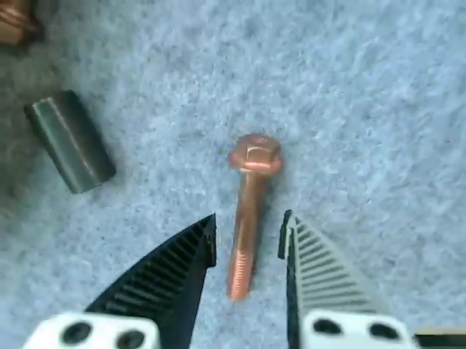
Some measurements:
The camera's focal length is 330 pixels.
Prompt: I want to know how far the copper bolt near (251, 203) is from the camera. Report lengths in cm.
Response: Its depth is about 12.5cm.

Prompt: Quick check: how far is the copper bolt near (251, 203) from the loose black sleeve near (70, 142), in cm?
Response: Roughly 6.8cm in a straight line.

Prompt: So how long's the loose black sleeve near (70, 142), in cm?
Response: 3.4cm.

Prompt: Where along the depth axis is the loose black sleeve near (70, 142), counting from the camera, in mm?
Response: Somewhere near 112mm.

